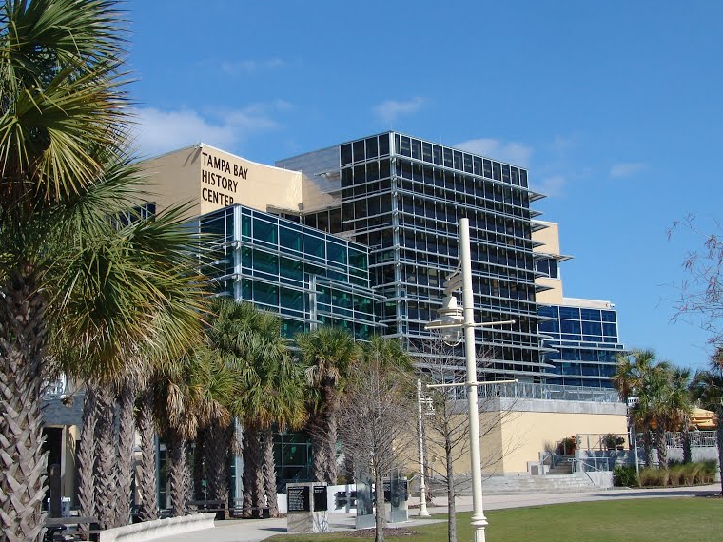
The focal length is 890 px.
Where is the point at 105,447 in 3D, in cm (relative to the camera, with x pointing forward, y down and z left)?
(2678, 538, 782)

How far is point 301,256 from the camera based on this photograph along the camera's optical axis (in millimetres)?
64675

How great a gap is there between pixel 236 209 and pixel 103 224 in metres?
47.4

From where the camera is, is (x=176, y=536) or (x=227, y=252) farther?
(x=227, y=252)

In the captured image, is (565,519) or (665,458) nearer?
(565,519)

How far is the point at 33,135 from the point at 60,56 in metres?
0.93

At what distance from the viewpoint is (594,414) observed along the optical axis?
240 feet

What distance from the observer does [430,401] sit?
25248 millimetres

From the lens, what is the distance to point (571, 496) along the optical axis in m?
51.4

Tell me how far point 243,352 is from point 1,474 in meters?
27.9

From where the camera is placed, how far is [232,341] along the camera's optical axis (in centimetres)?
3870

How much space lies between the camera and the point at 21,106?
907 centimetres

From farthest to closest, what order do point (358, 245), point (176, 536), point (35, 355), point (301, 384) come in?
point (358, 245), point (301, 384), point (176, 536), point (35, 355)

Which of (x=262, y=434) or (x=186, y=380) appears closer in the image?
(x=186, y=380)

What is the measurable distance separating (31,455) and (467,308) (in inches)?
275

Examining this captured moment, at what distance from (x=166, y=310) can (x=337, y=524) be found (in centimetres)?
2499

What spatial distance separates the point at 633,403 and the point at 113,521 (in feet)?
141

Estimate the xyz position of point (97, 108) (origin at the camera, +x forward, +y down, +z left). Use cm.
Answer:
(960, -176, 286)

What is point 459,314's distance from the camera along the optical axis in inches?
578

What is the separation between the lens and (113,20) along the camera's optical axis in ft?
33.4

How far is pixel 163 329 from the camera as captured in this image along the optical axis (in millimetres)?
12052

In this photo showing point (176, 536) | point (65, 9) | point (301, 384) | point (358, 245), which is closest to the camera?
point (65, 9)

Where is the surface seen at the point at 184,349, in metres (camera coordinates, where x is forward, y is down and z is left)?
(12.76, 1.13, 2.56)
